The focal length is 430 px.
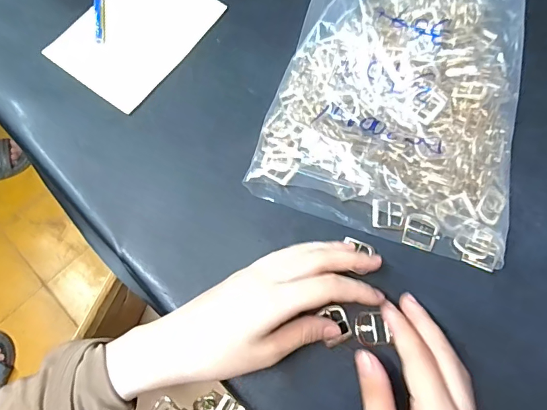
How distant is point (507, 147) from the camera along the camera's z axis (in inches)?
14.85

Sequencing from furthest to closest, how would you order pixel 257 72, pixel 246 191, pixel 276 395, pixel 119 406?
pixel 257 72 → pixel 246 191 → pixel 276 395 → pixel 119 406

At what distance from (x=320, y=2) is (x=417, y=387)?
30.8cm

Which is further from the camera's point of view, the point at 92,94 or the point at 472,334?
the point at 92,94

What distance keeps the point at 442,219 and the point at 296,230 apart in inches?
4.61

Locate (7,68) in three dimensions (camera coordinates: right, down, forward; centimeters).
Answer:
(-24.8, -12.8, 37.7)

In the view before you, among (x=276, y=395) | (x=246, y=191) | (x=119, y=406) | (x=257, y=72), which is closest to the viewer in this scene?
(x=119, y=406)

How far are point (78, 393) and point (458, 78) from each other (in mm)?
383

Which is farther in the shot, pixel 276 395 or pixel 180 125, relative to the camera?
pixel 180 125

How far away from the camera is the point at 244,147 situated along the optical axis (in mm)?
369

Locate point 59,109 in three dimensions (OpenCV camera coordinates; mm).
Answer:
(-193, -86, 368)

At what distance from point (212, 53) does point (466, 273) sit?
0.291 meters

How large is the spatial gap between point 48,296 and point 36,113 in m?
0.749

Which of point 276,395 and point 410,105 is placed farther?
point 410,105

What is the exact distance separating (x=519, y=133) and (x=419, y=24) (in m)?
0.128

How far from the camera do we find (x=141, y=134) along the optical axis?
0.371 metres

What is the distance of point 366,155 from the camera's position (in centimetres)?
36.4

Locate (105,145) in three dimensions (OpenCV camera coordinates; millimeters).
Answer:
(-149, -53, 366)

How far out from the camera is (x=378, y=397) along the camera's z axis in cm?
28.0

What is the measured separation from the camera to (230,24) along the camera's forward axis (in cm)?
41.2

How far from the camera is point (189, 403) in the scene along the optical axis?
0.465 meters

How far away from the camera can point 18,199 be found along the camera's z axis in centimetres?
101.1

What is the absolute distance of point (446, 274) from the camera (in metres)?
0.352
